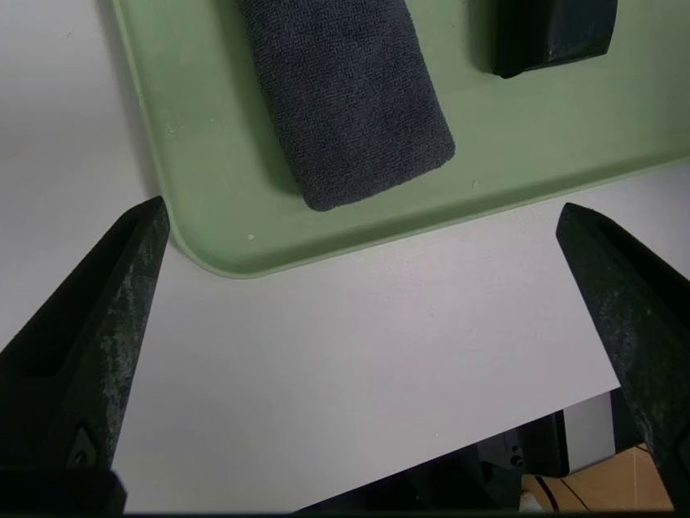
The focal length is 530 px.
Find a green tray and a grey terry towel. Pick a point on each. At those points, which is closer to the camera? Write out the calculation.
Green tray: pixel (684, 96), depth ≈ 31.0 cm
Grey terry towel: pixel (363, 133), depth ≈ 21.6 cm
Comparison: 21.6 < 31.0
Answer: grey terry towel
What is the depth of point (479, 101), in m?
0.272
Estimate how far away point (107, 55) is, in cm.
22.3
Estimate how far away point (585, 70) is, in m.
0.287
